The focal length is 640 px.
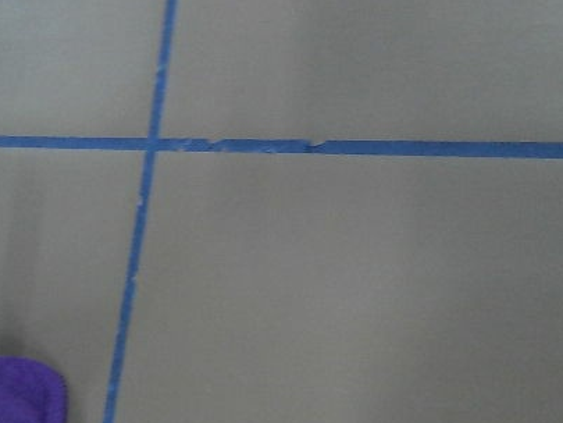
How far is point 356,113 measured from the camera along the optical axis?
0.448 metres

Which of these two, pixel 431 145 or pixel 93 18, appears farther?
pixel 93 18

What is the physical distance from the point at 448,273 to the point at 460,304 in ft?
0.067

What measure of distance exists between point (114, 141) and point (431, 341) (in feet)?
0.949

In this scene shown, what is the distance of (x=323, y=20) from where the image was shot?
470mm

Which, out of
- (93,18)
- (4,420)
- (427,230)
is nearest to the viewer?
(427,230)

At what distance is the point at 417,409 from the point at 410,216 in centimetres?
12.2

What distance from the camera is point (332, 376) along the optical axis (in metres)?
0.418

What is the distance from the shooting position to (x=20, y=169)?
54.5 centimetres

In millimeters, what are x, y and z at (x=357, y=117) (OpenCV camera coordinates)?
(52, -64, 447)

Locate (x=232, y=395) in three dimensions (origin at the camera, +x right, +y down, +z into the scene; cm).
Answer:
(-3.4, 12.8, 44.0)

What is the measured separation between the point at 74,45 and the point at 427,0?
11.49 inches

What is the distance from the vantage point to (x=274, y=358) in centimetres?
43.5

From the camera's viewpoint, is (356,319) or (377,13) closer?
(356,319)

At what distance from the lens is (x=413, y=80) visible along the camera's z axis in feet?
1.439

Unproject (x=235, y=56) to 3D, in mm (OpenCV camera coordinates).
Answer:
(-35, -116, 490)

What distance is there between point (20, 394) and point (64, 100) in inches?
9.49

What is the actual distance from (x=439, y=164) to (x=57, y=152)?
1.017 ft

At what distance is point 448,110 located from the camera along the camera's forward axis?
426 mm

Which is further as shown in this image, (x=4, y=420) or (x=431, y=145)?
(x=4, y=420)

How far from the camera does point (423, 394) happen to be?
0.397 m

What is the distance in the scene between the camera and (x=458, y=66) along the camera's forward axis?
430 millimetres

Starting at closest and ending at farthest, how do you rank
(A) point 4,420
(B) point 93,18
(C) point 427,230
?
1. (C) point 427,230
2. (A) point 4,420
3. (B) point 93,18
